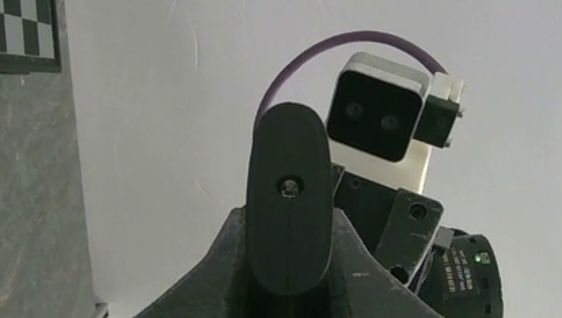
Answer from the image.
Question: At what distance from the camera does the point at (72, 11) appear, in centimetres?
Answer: about 81.3 centimetres

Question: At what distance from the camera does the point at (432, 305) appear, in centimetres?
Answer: about 31.2 centimetres

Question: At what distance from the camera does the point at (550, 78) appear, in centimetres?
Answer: about 82.5 centimetres

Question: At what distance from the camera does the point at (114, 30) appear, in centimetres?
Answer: about 81.8 centimetres

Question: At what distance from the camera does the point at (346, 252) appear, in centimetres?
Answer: about 10.7 centimetres

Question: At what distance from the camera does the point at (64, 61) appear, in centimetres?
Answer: about 78.3 centimetres

